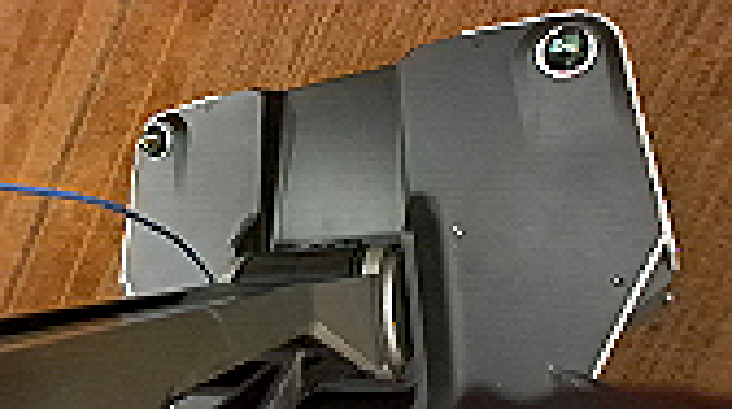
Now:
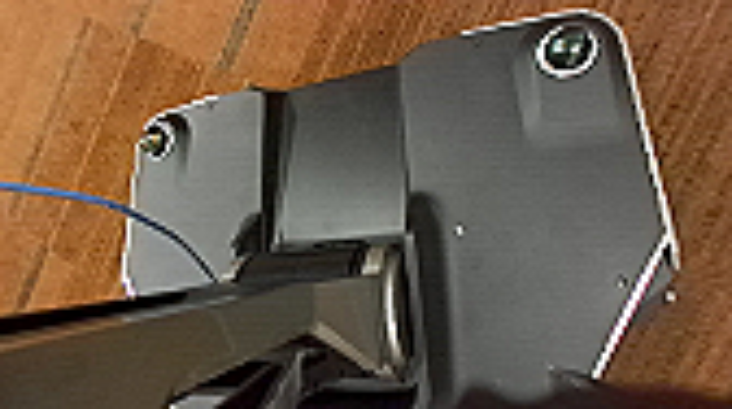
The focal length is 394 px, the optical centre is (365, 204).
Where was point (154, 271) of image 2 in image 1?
[153, 272]
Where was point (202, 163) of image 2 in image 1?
[200, 162]
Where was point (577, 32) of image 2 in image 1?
[574, 32]
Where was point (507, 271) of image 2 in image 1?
[506, 272]
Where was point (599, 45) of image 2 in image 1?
[598, 45]
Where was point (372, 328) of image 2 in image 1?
[371, 329]
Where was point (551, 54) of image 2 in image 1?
[550, 54]
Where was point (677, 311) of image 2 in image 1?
[676, 310]
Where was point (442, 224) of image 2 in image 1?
[441, 224]
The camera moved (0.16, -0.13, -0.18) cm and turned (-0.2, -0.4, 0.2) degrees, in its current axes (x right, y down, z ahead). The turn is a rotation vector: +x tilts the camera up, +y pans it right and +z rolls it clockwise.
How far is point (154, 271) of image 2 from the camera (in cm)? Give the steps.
Match in image 1: (153, 272)
Lens distortion: small
Corrected for the turn = (153, 272) rotated by (0.2, 0.4, -0.2) degrees = (157, 271)
Parallax in x = 157 - 154 = 3 px, too small to triangulate
Depth ≈ 54.7 cm
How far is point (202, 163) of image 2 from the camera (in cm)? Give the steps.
Match in image 1: (200, 162)
Lens distortion: small
Corrected for the turn = (200, 162) rotated by (0.2, 0.4, -0.2) degrees = (203, 161)
Parallax in y = 161 - 163 = -2 px, too small to triangulate
Depth ≈ 54.4 cm
